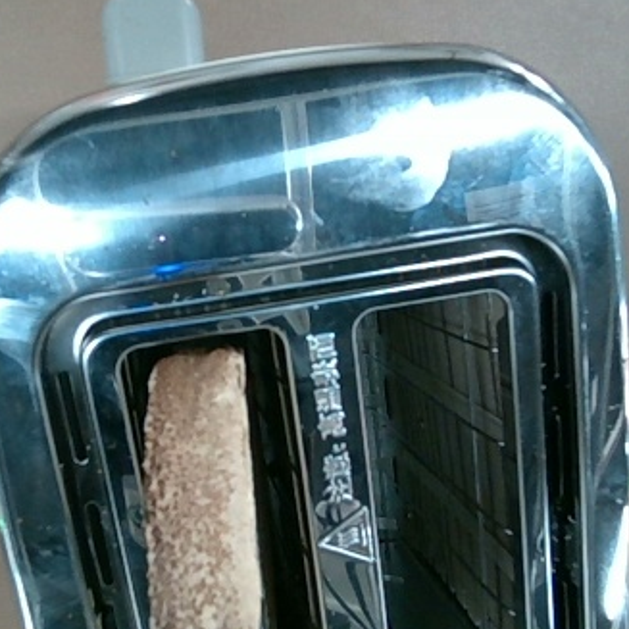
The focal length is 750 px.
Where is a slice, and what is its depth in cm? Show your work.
Pixel: (201, 504)
Edges: (149, 584), (260, 576)
Size in pixels = √((260 - 149)² + (584 - 576)²) = 111 px
Real size ≈ 1.9 cm
Distance = focal length × real size / size in pixels = 750 × 1.9 / 111 = 12.8 cm
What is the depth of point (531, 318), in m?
0.17
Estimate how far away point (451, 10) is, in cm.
32.9
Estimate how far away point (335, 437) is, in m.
0.17
